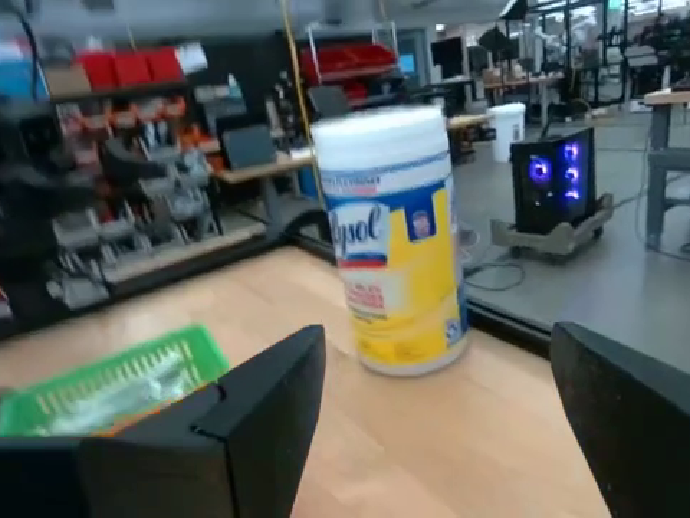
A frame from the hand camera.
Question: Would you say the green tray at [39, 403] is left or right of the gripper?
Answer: left

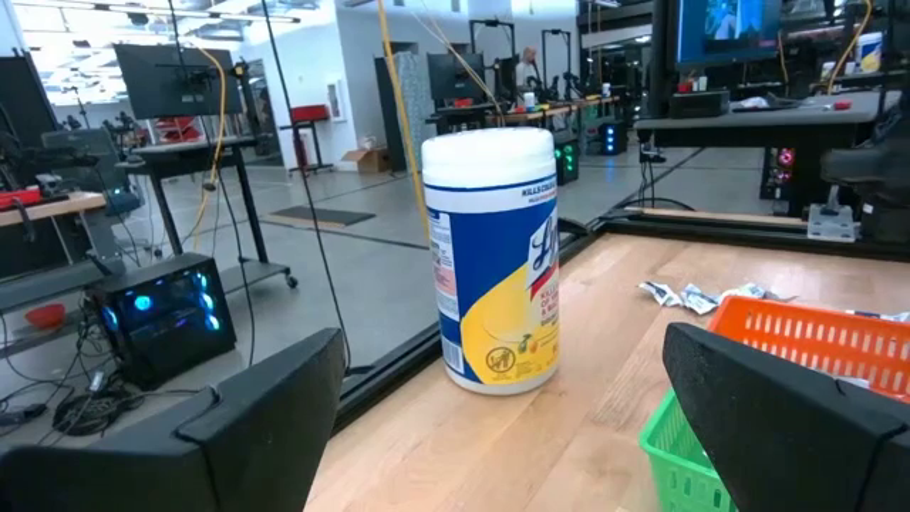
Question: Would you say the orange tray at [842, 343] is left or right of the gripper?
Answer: right

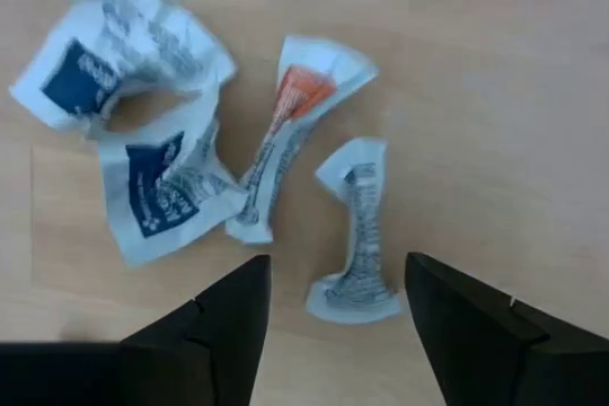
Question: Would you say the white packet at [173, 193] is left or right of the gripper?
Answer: left

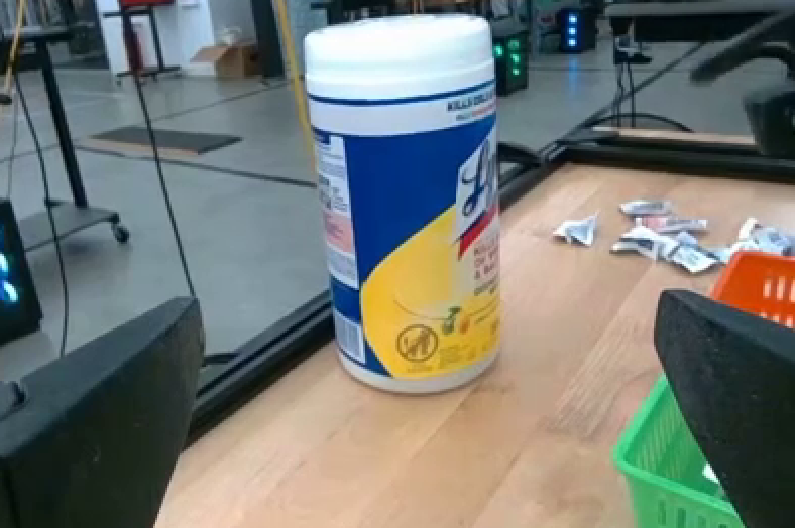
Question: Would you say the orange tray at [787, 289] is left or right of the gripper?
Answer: right

